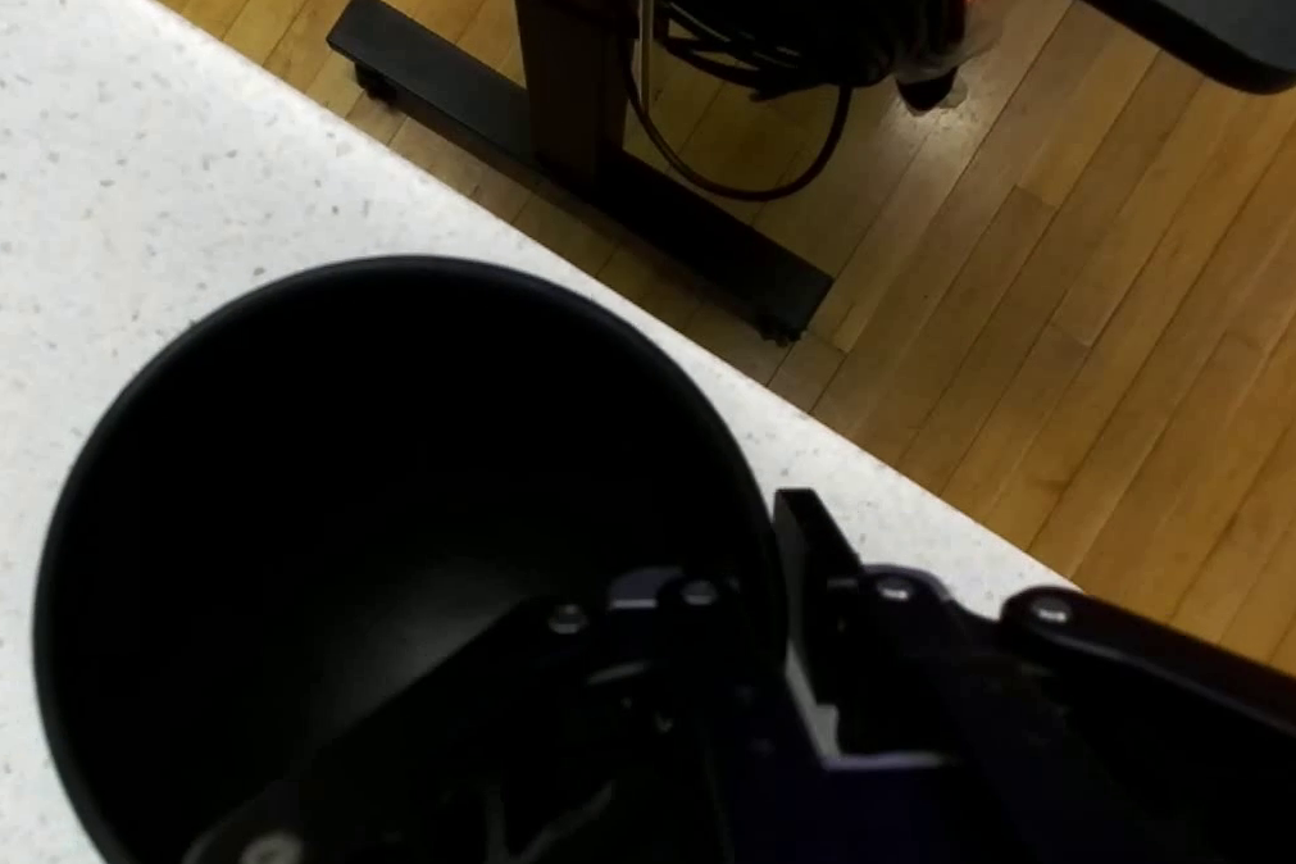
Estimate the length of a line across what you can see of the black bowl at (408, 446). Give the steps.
True span: about 11.5 cm
Edges: (39, 695), (678, 369)
Span in the image = sqrt((678 - 39)^2 + (695 - 369)^2) = 717 px
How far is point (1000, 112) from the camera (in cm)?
113.5
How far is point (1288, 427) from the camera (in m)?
1.103
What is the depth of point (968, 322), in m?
1.125
